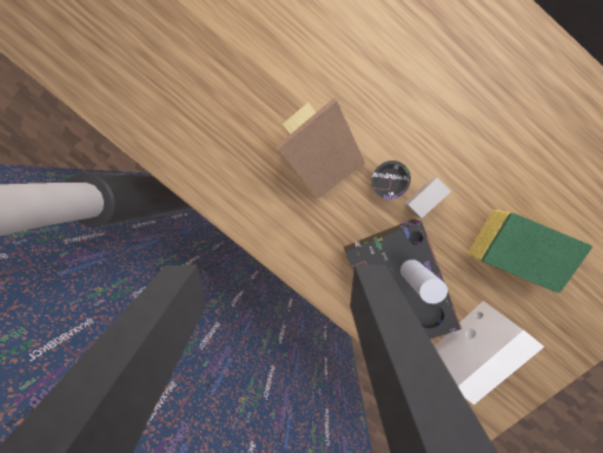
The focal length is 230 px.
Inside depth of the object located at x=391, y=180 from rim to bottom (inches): 0.4
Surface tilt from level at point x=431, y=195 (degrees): 1
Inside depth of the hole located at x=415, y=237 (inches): 0.4
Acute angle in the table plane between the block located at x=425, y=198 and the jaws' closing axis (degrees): 46
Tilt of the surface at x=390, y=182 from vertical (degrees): 90
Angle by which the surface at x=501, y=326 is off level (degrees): 90
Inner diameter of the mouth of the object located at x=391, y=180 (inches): 1.8
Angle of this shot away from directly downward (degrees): 12
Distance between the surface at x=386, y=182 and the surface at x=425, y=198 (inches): 2.3
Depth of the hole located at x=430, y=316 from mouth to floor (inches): 0.3
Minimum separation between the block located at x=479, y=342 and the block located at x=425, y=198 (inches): 6.9
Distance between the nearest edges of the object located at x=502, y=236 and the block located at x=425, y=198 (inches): 2.9
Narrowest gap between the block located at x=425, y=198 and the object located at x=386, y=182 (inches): 0.6
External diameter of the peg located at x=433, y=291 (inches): 1.2
